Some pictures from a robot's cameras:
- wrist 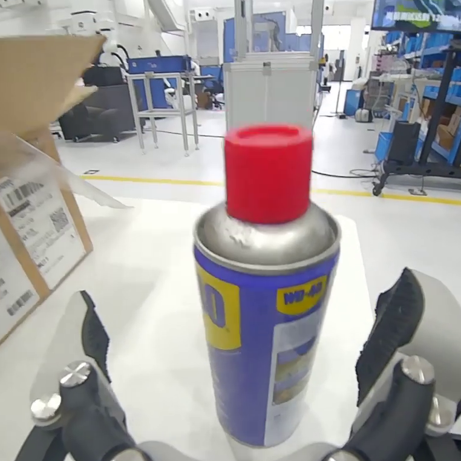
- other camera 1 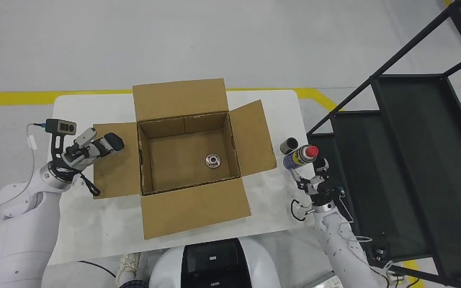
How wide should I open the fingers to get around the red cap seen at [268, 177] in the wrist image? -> 2.9 cm.
